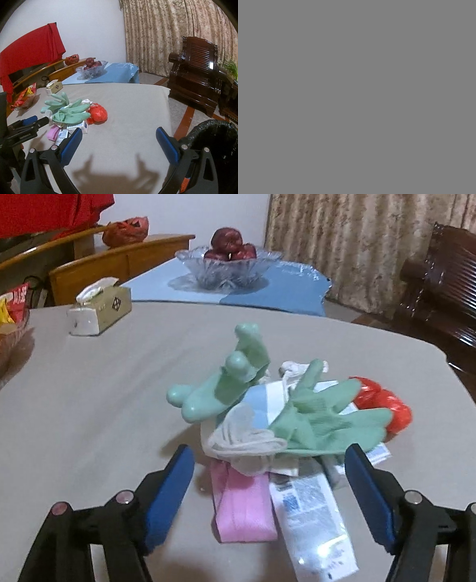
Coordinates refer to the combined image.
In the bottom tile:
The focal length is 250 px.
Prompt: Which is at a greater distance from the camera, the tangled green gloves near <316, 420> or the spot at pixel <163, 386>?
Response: spot at pixel <163, 386>

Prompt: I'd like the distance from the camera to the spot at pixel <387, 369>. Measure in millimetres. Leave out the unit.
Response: 324

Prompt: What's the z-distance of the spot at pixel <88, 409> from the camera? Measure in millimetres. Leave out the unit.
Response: 255

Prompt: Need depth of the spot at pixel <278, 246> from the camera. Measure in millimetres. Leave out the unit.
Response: 2171

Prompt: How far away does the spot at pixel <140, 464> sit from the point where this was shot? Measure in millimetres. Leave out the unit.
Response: 206

